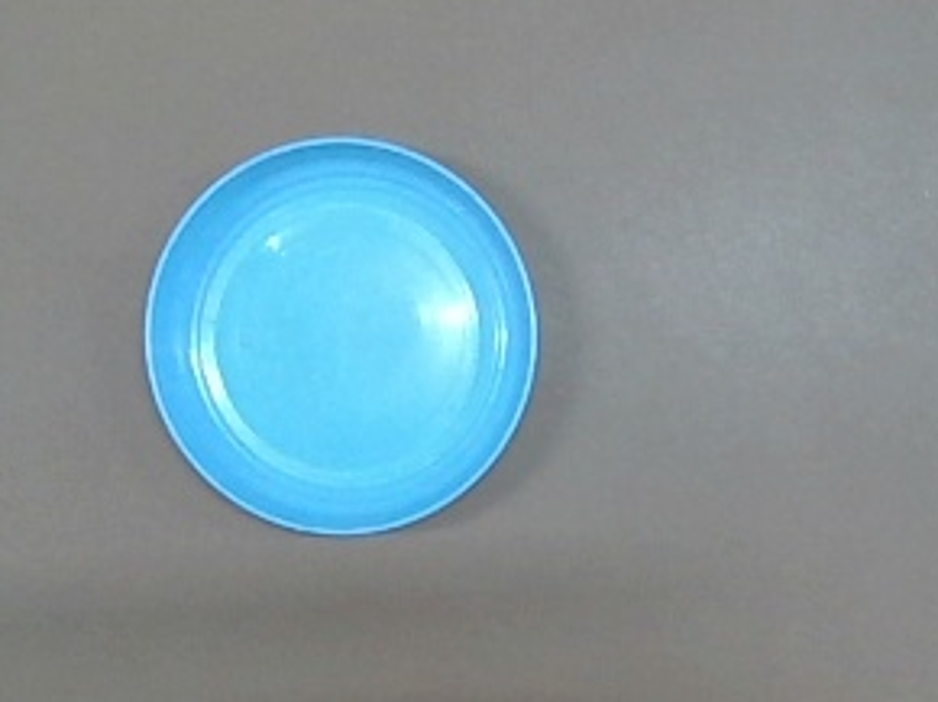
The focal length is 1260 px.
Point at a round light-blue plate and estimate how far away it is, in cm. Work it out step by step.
Position in the image: (338, 299)
Opposite edges: (341, 140), (341, 532)
Span in pixels = 532 - 140 = 392 px
True span ~ 19.6 cm
Distance from the camera = focal length * true span / span in pixels = 1260 * 19.6 / 392 = 63.0 cm
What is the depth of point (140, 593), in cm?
65.8
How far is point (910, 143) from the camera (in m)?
0.631
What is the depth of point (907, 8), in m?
0.627
